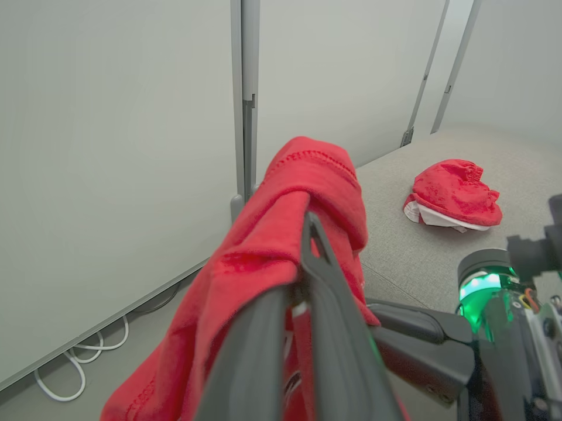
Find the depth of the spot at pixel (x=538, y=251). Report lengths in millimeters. 90 mm
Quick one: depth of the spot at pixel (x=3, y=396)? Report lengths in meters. 0.593 m
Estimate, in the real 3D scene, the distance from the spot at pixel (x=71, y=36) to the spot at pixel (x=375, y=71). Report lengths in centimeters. 93.1 cm
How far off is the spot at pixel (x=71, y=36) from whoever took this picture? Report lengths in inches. 16.0 in
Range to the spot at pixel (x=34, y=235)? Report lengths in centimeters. 48.6 cm
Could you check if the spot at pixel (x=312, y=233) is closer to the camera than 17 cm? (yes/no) yes
